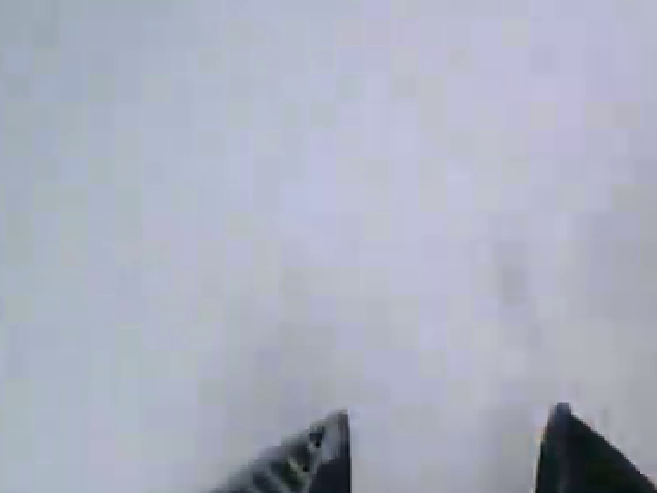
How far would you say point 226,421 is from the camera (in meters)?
0.184

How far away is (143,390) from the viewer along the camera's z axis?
0.206m

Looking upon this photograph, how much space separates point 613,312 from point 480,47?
0.263 feet

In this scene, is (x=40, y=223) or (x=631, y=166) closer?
(x=631, y=166)

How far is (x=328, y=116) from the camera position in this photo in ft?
0.695

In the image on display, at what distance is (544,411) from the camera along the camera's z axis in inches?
5.79

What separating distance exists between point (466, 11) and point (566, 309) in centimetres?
8.8

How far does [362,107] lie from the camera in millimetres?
206

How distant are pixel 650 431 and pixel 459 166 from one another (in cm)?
7.6

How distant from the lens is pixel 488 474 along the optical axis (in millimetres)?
145

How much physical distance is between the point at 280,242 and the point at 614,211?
0.279ft

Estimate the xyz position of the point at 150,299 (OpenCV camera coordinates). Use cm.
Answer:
(-4.9, 1.5, 21.9)

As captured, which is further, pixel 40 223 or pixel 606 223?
pixel 40 223

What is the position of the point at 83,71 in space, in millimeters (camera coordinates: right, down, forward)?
(-83, -60, 280)

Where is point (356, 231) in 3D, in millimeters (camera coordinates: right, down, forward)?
(7, -4, 191)

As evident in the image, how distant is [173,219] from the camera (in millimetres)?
228

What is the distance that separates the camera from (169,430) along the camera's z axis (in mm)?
196

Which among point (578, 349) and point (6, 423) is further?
point (6, 423)

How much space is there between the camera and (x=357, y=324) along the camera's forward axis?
0.179m

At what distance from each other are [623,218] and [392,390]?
0.194ft
